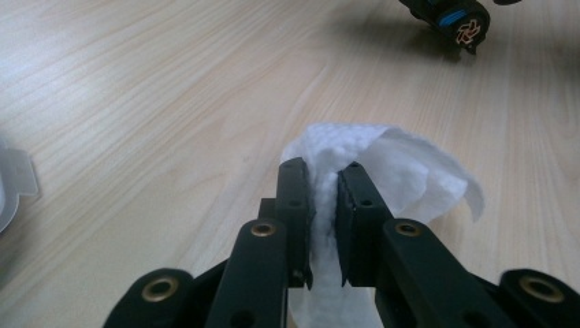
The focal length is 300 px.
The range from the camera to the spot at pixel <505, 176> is 0.17m.
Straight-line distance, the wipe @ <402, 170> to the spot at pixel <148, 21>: 0.21m.
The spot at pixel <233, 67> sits 0.20m from the camera.
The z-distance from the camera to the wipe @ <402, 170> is 0.11m.
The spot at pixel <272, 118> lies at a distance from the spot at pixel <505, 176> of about 0.14m.
